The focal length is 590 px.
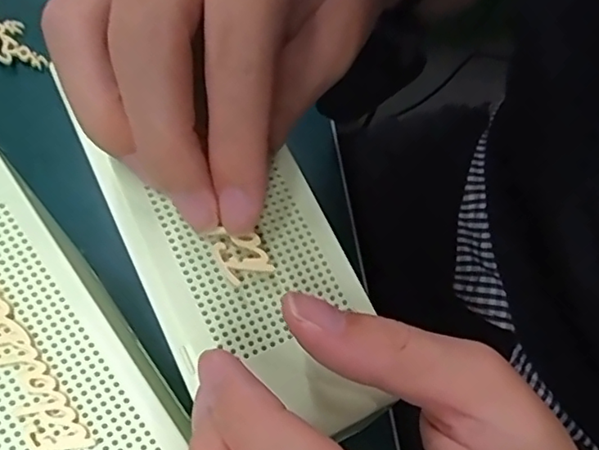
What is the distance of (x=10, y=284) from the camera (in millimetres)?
158

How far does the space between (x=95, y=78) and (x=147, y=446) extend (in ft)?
0.295

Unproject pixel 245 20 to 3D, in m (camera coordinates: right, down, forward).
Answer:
(-0.011, -0.044, 0.140)

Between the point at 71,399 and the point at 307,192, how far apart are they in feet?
0.275

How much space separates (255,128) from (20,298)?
0.076 metres

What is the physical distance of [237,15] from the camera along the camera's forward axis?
14.0cm

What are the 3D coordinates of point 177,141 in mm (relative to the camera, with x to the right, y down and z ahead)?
(-28, -18, 145)

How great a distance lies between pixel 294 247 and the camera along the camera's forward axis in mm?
165

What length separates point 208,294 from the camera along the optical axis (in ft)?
0.515

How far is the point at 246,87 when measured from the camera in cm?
14.3

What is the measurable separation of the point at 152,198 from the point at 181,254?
0.018 m

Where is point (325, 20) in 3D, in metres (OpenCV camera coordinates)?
(0.008, -0.054, 0.169)

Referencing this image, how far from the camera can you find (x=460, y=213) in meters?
0.394

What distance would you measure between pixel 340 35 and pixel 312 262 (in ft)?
0.209

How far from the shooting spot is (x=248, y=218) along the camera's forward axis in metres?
0.154

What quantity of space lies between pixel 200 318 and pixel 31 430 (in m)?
0.049

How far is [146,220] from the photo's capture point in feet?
0.545

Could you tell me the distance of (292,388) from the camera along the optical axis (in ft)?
0.480
